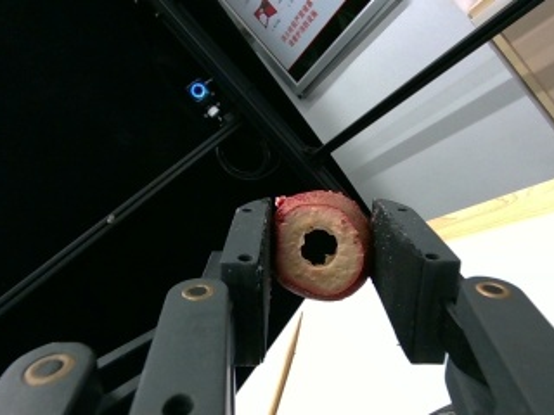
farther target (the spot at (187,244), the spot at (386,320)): the spot at (187,244)
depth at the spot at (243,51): 1.5m
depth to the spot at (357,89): 1.5m
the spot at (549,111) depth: 1.2m
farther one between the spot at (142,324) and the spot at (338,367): the spot at (142,324)
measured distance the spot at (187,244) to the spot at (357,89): 0.9m
